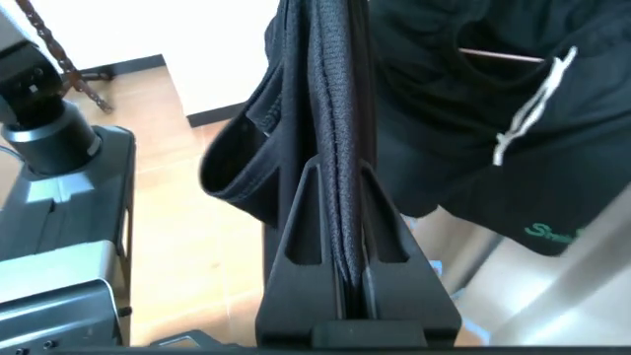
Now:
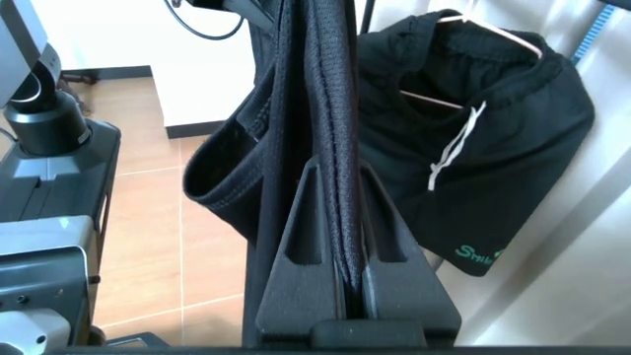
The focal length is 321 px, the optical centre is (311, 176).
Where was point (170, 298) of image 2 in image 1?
[213, 290]
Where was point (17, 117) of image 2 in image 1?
[15, 136]
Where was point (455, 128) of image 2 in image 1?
[532, 87]
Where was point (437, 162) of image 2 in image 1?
[505, 131]
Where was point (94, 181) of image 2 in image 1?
[111, 197]
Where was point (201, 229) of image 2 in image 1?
[235, 218]
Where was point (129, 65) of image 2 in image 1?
[142, 56]
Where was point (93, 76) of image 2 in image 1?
[109, 72]
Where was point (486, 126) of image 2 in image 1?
[577, 79]
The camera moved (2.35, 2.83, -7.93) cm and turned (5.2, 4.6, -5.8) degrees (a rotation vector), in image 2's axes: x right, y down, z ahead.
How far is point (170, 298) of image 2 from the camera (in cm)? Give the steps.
In image 1: (213, 290)
Lens distortion: small
Corrected for the turn = (213, 290) rotated by (-5.2, -4.6, 5.8) degrees = (166, 315)
Shift in y = 315 - 298 = 17 px
Pixels from centre = 315 - 176 = 139 px
Depth = (focal length * move down - pixels from centre * move ahead) / shift = (321 * 2.83 - 139 * (-7.93)) / 17 = (908.43 - (-1102.27)) / 17 = 2010.7 / 17 = 118.3 cm
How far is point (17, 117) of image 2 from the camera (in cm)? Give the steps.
In image 1: (15, 136)
Lens distortion: small
Corrected for the turn = (15, 136) rotated by (-5.2, -4.6, 5.8) degrees = (-28, 130)
Shift in x = -28 - 17 = -45 px
Pixels from centre = -28 - 311 = -339 px
Depth = (focal length * move right - pixels from centre * move ahead) / shift = (321 * 2.35 - (-339) * (-7.93)) / (-45) = (754.35 - 2688.27) / (-45) = -1933.92 / (-45) = 43.0 cm
